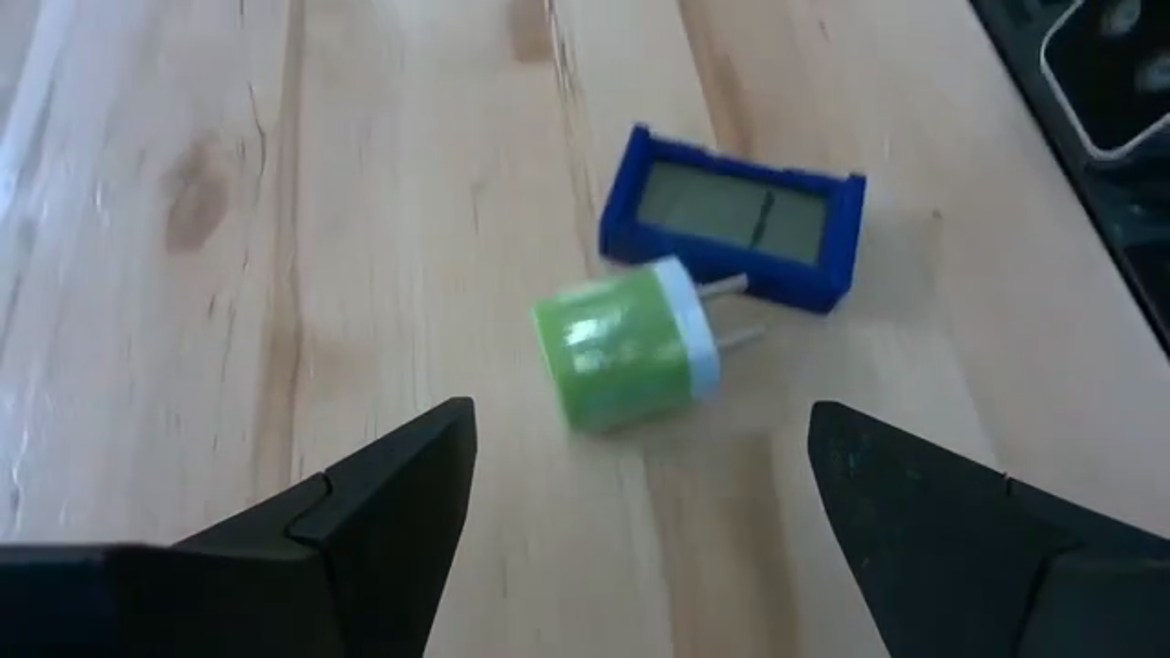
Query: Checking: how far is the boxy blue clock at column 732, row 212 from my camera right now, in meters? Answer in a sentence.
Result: The boxy blue clock at column 732, row 212 is at a depth of 0.152 meters.
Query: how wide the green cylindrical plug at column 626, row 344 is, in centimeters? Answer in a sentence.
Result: Edge to edge, the green cylindrical plug at column 626, row 344 spans 3.5 centimeters.
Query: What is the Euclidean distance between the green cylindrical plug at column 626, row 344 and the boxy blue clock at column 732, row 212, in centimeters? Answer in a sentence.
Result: distance from the green cylindrical plug at column 626, row 344 to the boxy blue clock at column 732, row 212 is roughly 5.3 centimeters
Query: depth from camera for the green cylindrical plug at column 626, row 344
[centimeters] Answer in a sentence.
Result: The green cylindrical plug at column 626, row 344 has a depth from the camera of 12.4 centimeters.
